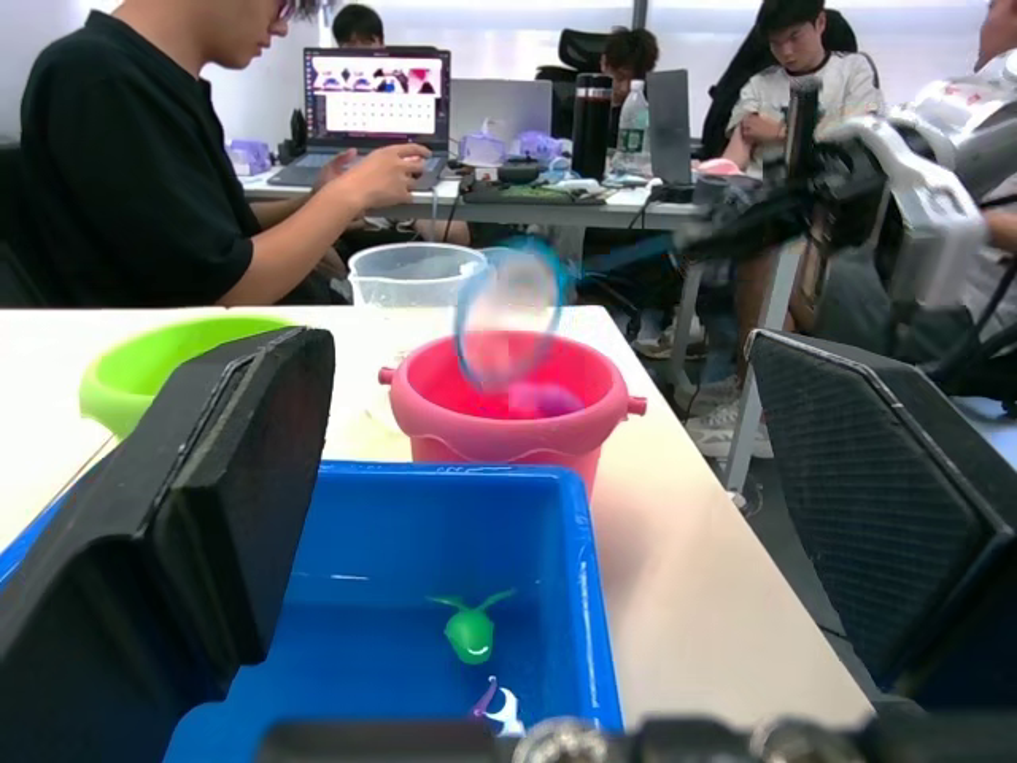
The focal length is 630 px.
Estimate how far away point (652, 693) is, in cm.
25.6
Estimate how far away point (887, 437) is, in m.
0.068
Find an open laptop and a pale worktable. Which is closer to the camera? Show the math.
Open laptop: at (378, 99), depth ≈ 144.6 cm
Pale worktable: at (699, 573), depth ≈ 32.7 cm
Compare the depths: 32.7 < 144.6
Answer: pale worktable
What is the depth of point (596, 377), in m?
0.334
